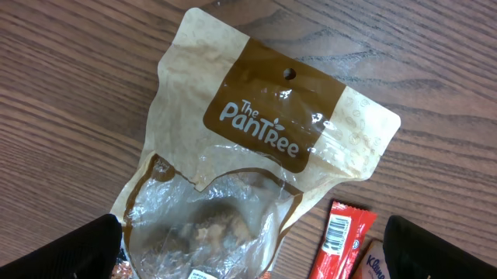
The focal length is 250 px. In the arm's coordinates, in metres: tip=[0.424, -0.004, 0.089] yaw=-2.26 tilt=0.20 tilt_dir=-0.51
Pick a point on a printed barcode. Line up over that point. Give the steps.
Printed barcode: pixel (338, 224)
Going straight down, the gripper lands at: (251, 166)
Offset right in the image ≈ 0.066 m
Offset up in the image ≈ -0.052 m
Image right, in the arm's axes = (cos(yaw), sin(yaw)) = (cos(-2.26), sin(-2.26)) = (-0.636, -0.772)
Image up, in the arm's axes = (-sin(yaw), cos(yaw)) = (0.772, -0.636)
Move = offset right × image right + offset up × image up = 0.066 × (-0.636, -0.772) + (-0.052) × (0.772, -0.636) = (-0.082, -0.018) m
Goal = tip + move = (0.424, -0.004) + (-0.082, -0.018) = (0.342, -0.022) m
Length of the move = √((-0.082)² + (-0.018)²) = 0.084 m
Lined up to begin with (within 0.02 m)? 0.084 ≥ 0.02, so no
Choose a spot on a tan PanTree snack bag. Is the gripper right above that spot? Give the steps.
Tan PanTree snack bag: pixel (265, 132)
Going straight down, the gripper lands at: (251, 166)
Offset right in the image ≈ 0.008 m
Offset up in the image ≈ 0.022 m
Image right, in the arm's axes = (cos(yaw), sin(yaw)) = (cos(-2.26), sin(-2.26)) = (-0.636, -0.772)
Image up, in the arm's axes = (-sin(yaw), cos(yaw)) = (0.772, -0.636)
Move = offset right × image right + offset up × image up = 0.008 × (-0.636, -0.772) + 0.022 × (0.772, -0.636) = (0.012, -0.020) m
Goal = tip + move = (0.424, -0.004) + (0.012, -0.020) = (0.436, -0.024) m
Length of the move = √(0.012² + (-0.020)²) = 0.023 m
Lined up (within 0.02 m)? 0.023 ≥ 0.02, so no
